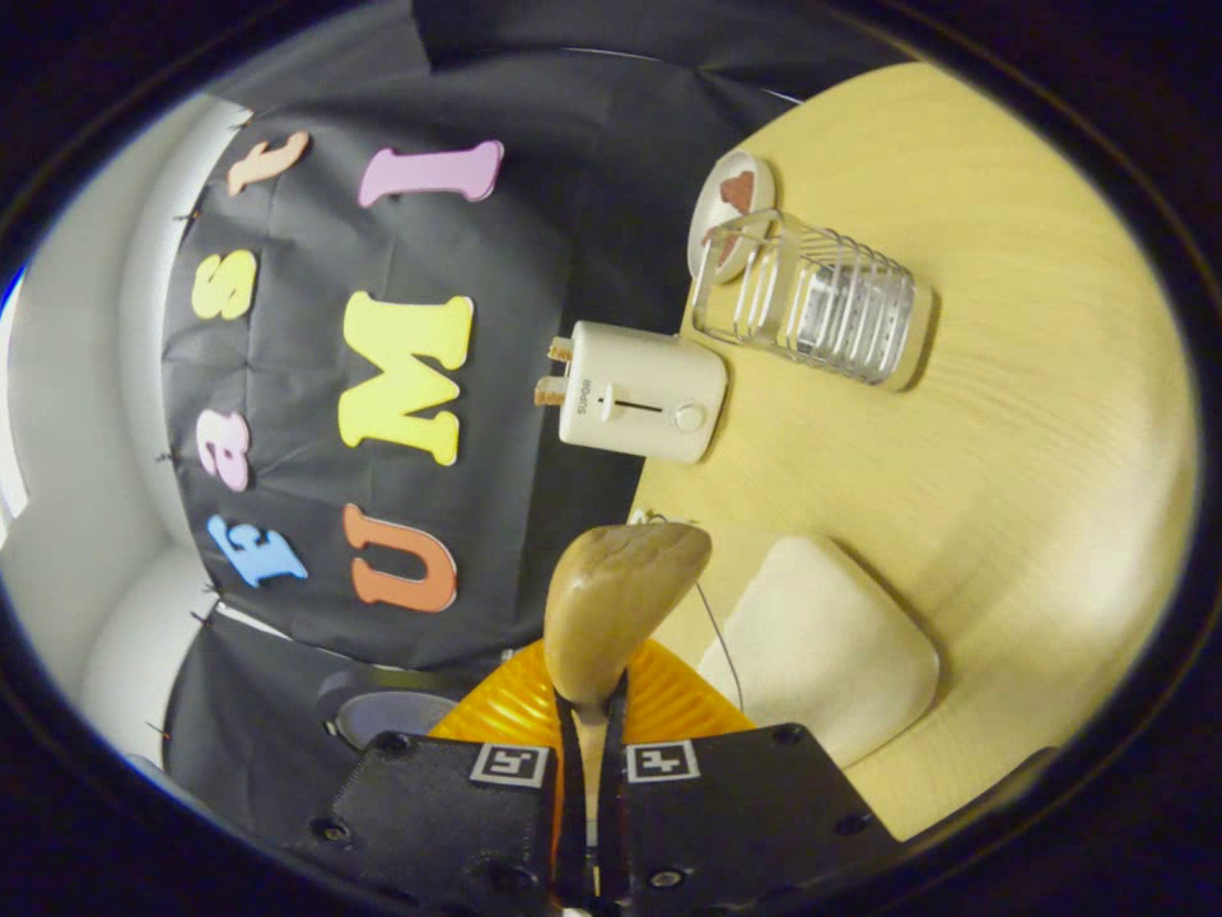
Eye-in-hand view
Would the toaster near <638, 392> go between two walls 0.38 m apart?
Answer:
yes
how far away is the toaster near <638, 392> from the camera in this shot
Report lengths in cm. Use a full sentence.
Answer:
Relative to the camera, the toaster near <638, 392> sits at a depth of 38.3 cm.
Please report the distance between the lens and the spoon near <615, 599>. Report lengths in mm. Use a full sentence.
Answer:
The z-distance from the camera to the spoon near <615, 599> is 88 mm.
